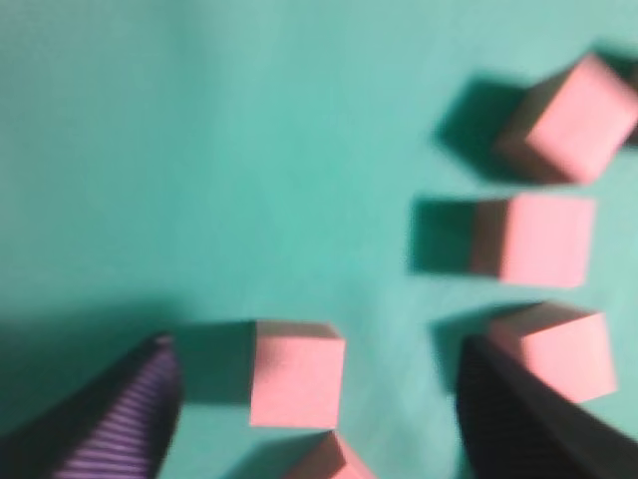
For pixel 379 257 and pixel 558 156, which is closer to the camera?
pixel 558 156

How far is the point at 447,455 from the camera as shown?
0.684ft

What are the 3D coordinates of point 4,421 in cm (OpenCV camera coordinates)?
(-12.0, 7.6, 18.6)

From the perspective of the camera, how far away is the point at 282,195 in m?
0.19

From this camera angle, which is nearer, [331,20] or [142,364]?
[142,364]

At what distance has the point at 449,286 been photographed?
0.20 meters

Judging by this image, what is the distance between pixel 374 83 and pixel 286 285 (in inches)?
3.42

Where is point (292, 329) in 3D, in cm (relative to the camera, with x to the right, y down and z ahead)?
(-1.1, 4.0, 18.0)

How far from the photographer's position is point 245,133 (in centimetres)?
18.7

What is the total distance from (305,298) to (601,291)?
12.8cm

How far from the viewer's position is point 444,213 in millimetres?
200

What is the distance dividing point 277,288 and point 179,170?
5.9 centimetres

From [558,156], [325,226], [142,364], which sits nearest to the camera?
[142,364]

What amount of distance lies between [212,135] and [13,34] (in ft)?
0.25

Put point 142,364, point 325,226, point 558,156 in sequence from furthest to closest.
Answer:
point 325,226
point 558,156
point 142,364

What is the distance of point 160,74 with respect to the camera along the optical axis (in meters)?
0.18

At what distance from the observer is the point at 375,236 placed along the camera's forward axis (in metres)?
0.20

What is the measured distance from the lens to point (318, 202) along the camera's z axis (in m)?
0.19

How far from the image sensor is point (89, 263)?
18.5cm

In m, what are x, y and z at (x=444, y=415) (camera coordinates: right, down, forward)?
(0.052, 0.082, 0.207)

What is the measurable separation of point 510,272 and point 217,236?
110mm

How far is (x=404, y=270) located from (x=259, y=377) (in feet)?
0.24
